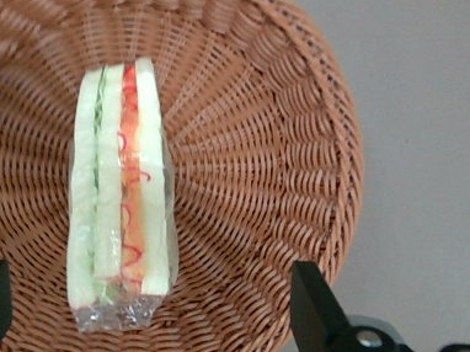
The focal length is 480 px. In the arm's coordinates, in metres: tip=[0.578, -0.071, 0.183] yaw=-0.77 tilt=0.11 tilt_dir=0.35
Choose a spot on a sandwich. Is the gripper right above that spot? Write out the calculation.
Sandwich: at (119, 196)
Going straight down, the gripper lands at: (158, 211)
Gap right in the image ≈ -0.020 m
Gap up in the image ≈ 0.007 m
Image right, in the arm's axes = (cos(yaw), sin(yaw)) = (cos(-0.77), sin(-0.77)) = (0.718, -0.696)
Image up, in the arm's axes = (-sin(yaw), cos(yaw)) = (0.696, 0.718)
Move = gap right * image right + gap up * image up = -0.020 * (0.718, -0.696) + 0.007 * (0.696, 0.718) = (-0.009, 0.019) m
New position = tip + move = (0.578, -0.071) + (-0.009, 0.019) = (0.569, -0.052) m
Distance to move = sqrt((-0.009)^2 + 0.019^2) = 0.021 m
Lined up (within 0.02 m)? 0.021 >= 0.02, so no
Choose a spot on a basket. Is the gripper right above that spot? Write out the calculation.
Basket: at (273, 73)
Going straight down, the gripper lands at: (158, 211)
Gap right in the image ≈ 0.077 m
Gap up in the image ≈ 0.069 m
Image right, in the arm's axes = (cos(yaw), sin(yaw)) = (cos(-0.77), sin(-0.77)) = (0.718, -0.696)
Image up, in the arm's axes = (-sin(yaw), cos(yaw)) = (0.696, 0.718)
Move = gap right * image right + gap up * image up = 0.077 * (0.718, -0.696) + 0.069 * (0.696, 0.718) = (0.103, -0.004) m
New position = tip + move = (0.578, -0.071) + (0.103, -0.004) = (0.681, -0.075) m
Distance to move = sqrt(0.103^2 + (-0.004)^2) = 0.103 m
Lined up (within 0.02 m)? 0.103 >= 0.02, so no
